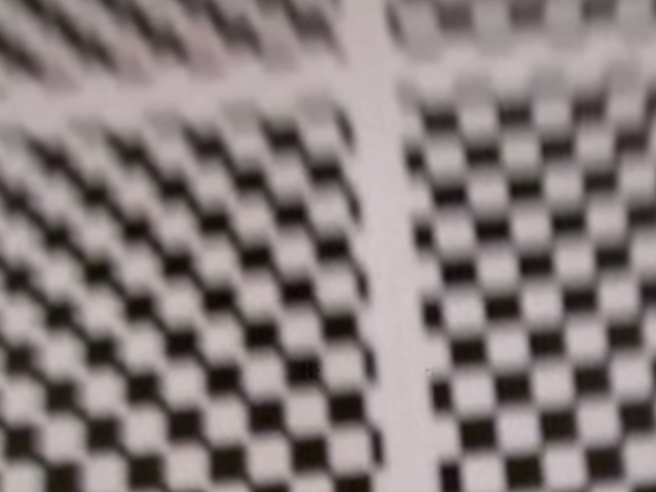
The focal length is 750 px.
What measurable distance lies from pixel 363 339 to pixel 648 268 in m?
0.044

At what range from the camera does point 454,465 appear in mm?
104

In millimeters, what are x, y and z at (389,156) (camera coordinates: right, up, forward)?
(9, 13, 113)

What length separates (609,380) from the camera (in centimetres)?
10.4

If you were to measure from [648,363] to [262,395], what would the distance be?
0.056 metres

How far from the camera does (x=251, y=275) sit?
11.4 centimetres

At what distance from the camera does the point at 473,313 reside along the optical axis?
10.8 centimetres

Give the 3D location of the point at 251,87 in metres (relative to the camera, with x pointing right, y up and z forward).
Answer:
(-0.011, 0.024, 0.118)

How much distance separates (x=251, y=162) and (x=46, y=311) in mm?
37

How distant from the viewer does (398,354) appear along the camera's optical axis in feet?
0.352

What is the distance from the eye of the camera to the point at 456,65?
0.114m

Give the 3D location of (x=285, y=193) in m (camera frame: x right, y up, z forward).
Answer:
(-0.006, 0.008, 0.114)

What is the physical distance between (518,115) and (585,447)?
0.051m

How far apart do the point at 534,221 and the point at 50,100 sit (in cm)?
7.5

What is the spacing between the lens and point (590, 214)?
0.357ft

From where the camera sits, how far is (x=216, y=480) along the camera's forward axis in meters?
0.108

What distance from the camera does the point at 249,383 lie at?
0.109m

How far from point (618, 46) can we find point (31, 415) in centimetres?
10.2
